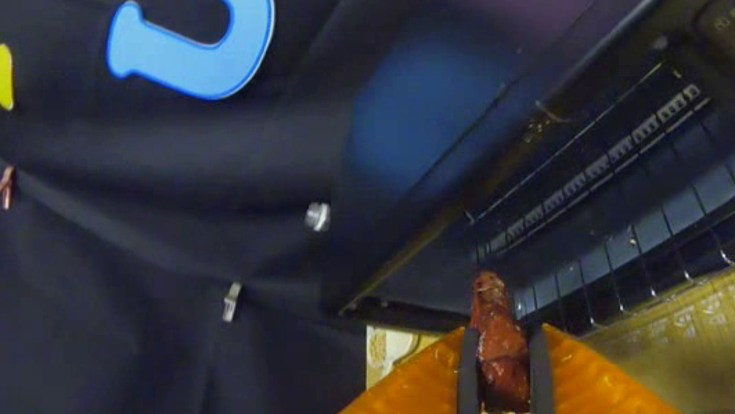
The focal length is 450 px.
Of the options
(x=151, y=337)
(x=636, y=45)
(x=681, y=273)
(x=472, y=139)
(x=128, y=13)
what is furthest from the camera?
(x=151, y=337)

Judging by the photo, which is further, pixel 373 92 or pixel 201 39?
pixel 201 39

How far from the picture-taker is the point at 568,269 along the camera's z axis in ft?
1.024

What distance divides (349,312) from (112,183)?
0.853 metres

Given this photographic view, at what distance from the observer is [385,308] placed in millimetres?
281

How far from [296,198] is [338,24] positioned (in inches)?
16.45

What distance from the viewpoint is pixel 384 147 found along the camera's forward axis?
270mm

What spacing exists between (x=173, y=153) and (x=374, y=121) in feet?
2.201

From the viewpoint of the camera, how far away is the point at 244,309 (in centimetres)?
104.1

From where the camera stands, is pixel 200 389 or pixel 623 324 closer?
pixel 623 324

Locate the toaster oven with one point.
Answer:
(624,78)

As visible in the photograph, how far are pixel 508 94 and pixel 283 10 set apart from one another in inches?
22.64

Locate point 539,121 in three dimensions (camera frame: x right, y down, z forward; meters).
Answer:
(0.055, -0.031, 0.135)

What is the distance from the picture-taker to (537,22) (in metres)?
0.147

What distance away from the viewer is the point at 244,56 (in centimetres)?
68.7

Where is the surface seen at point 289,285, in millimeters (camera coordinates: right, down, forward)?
(-189, 212, 1049)

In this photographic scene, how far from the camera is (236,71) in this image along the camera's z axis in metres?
0.710

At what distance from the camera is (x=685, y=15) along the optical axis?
88 millimetres
